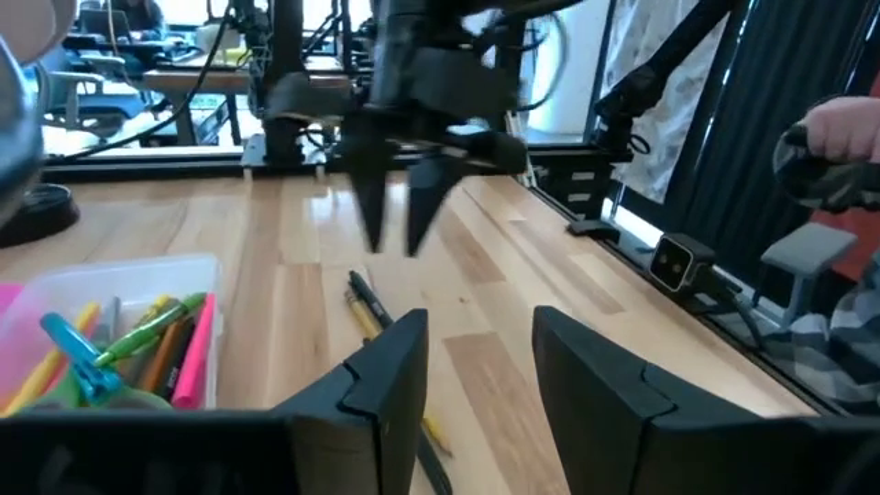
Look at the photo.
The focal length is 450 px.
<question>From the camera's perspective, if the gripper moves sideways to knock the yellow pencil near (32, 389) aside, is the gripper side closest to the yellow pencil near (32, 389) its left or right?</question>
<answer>left</answer>
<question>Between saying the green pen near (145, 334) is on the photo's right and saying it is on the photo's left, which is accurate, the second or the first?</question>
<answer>the second</answer>
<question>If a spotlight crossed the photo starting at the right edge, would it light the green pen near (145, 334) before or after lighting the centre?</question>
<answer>after</answer>
